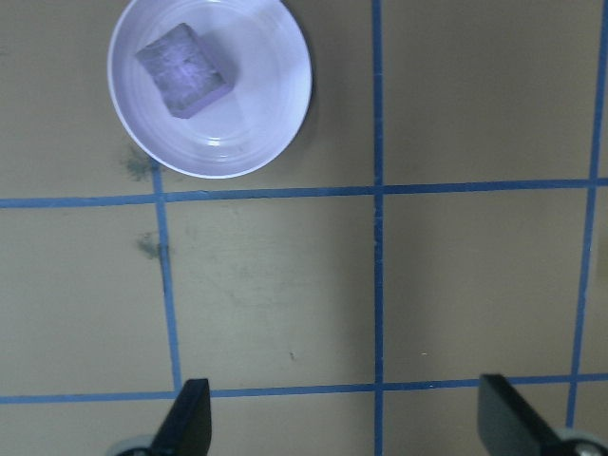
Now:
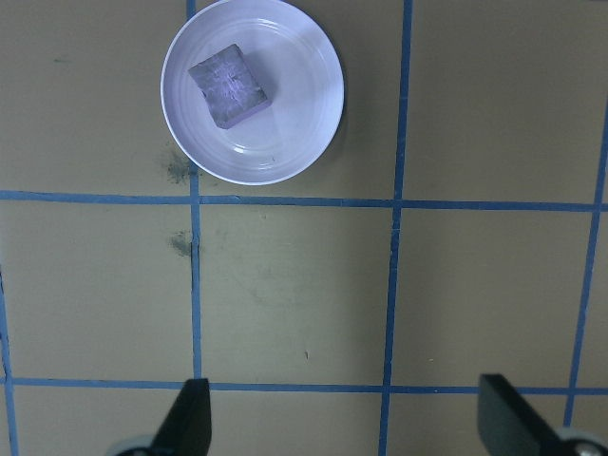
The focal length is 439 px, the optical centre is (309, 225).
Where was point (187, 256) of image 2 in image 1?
[156, 259]
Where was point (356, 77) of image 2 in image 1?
[325, 53]
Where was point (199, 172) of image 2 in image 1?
[161, 167]
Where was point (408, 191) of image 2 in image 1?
[389, 176]
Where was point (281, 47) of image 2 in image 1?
[240, 24]
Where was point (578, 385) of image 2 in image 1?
[580, 371]
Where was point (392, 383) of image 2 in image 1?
[385, 380]
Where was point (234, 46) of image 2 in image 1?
[183, 25]
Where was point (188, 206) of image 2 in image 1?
[153, 205]
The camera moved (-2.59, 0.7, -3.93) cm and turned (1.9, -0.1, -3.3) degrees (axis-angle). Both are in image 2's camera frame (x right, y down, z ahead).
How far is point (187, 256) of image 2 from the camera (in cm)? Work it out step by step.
In image 1: (156, 259)
Lens distortion: small
Without the rotation = (156, 259) rotated by (-1.9, 0.1, 3.3) degrees = (154, 265)
Shift in x = 154 - 187 = -33 px
Pixels from centre = 154 - 309 = -155 px
Depth = (focal length * move right - pixels from centre * move ahead) / shift = (439 * (-2.59) - (-155) * (-3.93)) / (-33) = (-1137.01 - 609.15) / (-33) = -1746.16 / (-33) = 52.9 cm
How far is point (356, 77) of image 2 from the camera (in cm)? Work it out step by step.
In image 1: (325, 53)
Lens distortion: small
Without the rotation = (325, 53) rotated by (-1.9, 0.1, 3.3) degrees = (335, 71)
Shift in x = 335 - 356 = -21 px
Pixels from centre = 335 - 309 = 26 px
Depth = (focal length * move right - pixels from centre * move ahead) / shift = (439 * (-2.59) - 26 * (-3.93)) / (-21) = (-1137.01 - (-102.18)) / (-21) = -1034.83 / (-21) = 49.3 cm
